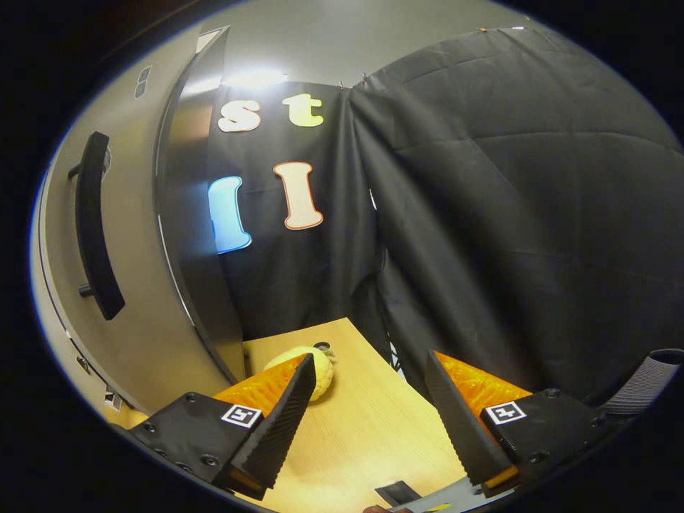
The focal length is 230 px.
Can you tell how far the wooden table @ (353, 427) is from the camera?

37.1 centimeters

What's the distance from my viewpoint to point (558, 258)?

35.8 centimeters

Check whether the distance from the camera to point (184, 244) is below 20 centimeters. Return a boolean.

False

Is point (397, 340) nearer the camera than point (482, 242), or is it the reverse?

Point (482, 242)

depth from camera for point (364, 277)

99.6 centimeters

